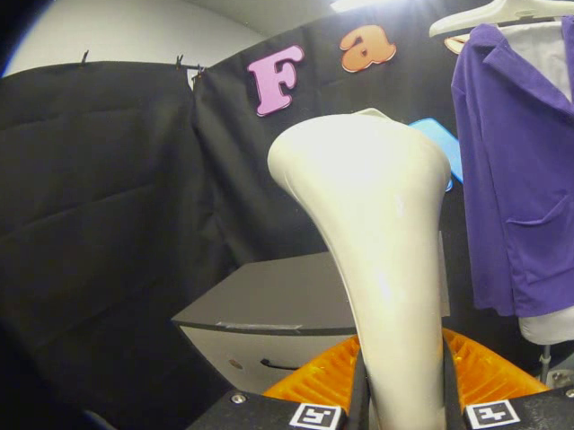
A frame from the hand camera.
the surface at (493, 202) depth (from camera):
404 millimetres
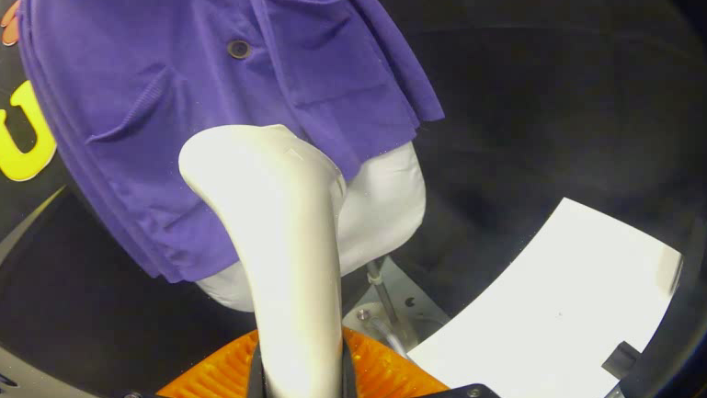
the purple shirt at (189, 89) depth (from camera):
253 millimetres
